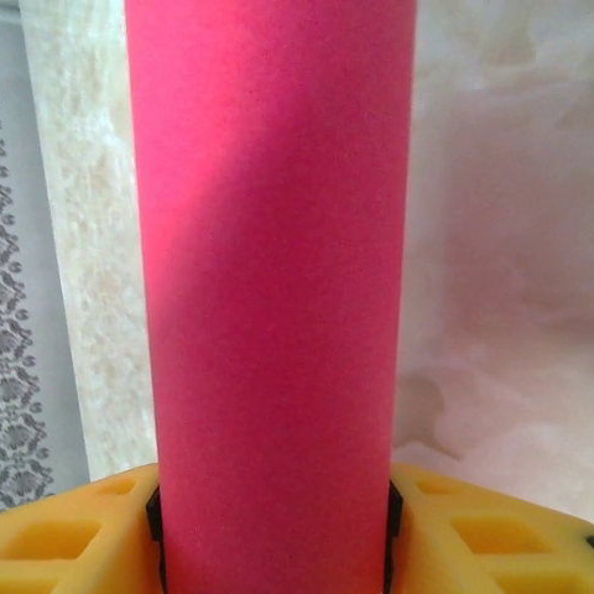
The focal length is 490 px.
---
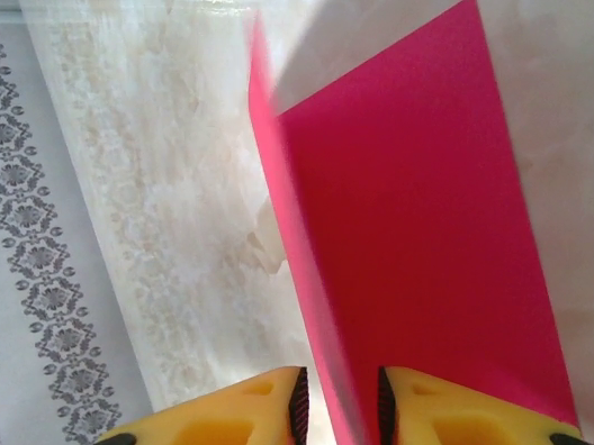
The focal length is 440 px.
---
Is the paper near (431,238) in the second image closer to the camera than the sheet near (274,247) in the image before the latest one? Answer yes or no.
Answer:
No
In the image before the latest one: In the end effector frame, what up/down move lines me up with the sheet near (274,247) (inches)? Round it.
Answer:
Up: 2 inches
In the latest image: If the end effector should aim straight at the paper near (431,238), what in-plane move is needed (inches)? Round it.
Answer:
Right: 1 inch / up: 1 inch
